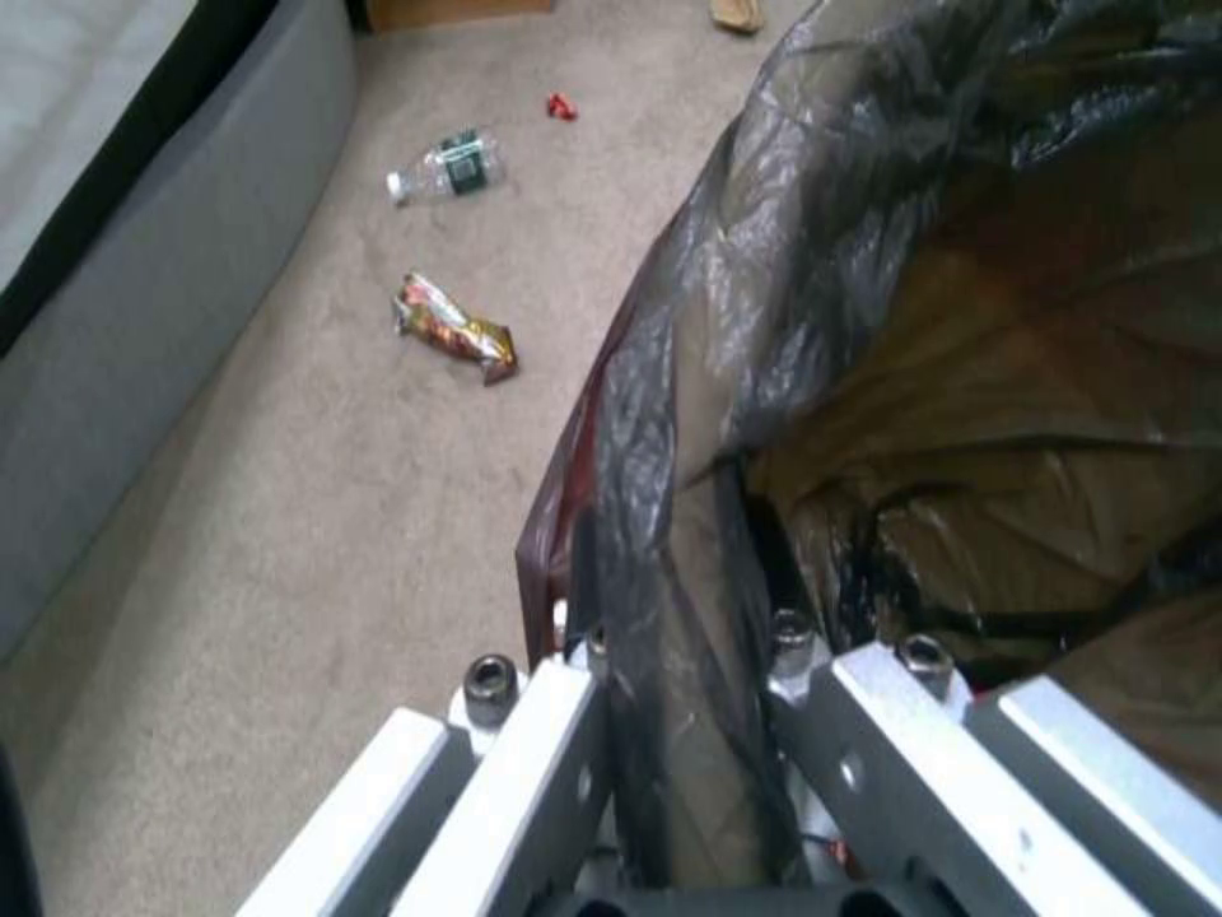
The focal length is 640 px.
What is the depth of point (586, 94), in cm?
118.9
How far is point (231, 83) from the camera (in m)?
0.848
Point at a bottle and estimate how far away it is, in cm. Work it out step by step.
Position in the image: (465, 163)
Edge pixels: (388, 191), (500, 148)
Apparent span = √((500 - 388)² + (191 - 148)²) = 120 px
Actual span ≈ 19.2 cm
Distance from the camera = focal length × actual span / apparent span = 640 × 19.2 / 120 = 102.4 cm
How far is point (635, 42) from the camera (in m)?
1.299
